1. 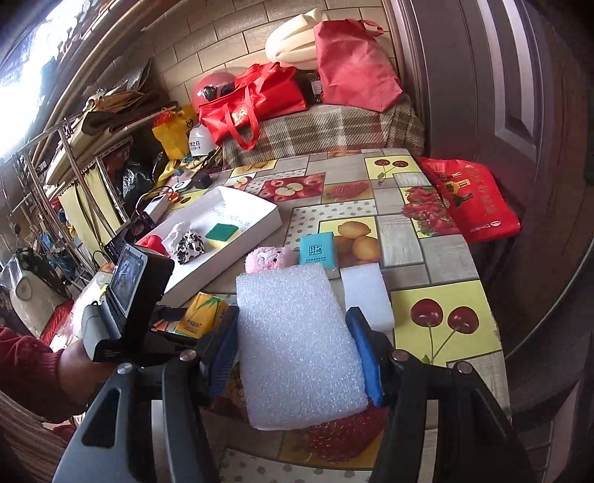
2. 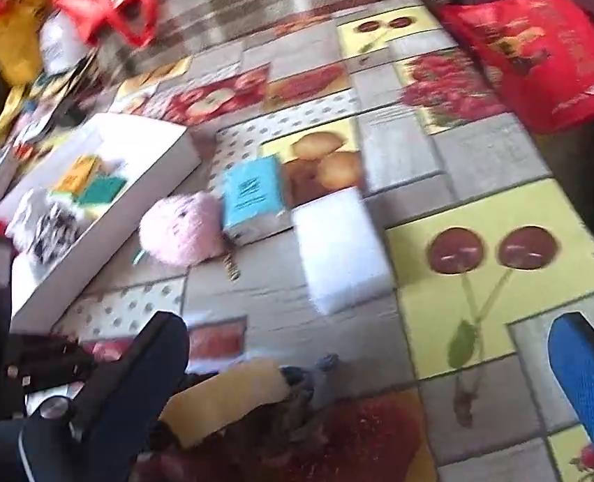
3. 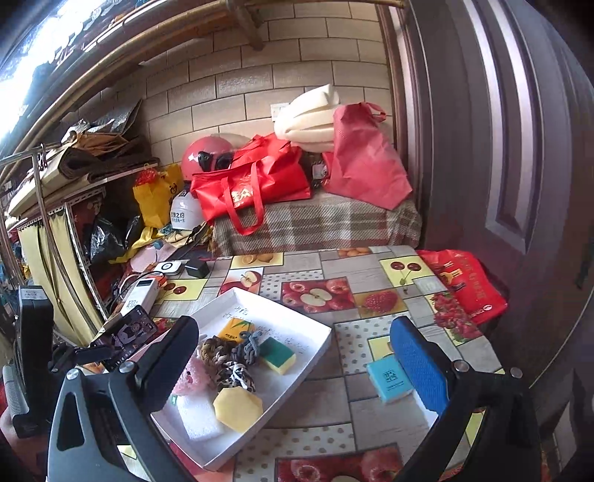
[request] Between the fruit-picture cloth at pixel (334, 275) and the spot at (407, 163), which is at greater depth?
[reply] spot at (407, 163)
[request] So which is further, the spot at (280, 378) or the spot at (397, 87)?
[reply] spot at (397, 87)
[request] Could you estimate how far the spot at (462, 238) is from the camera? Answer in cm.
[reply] 70.0
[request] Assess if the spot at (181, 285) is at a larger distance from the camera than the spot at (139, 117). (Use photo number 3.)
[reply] no
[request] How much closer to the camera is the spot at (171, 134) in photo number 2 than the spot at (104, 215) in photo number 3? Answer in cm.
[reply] 39.8
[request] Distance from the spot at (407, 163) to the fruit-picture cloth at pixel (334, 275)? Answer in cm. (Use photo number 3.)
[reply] 54.0
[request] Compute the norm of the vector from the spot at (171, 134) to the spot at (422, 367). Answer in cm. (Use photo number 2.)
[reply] 35.0
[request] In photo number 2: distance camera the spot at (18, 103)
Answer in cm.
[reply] 95.2
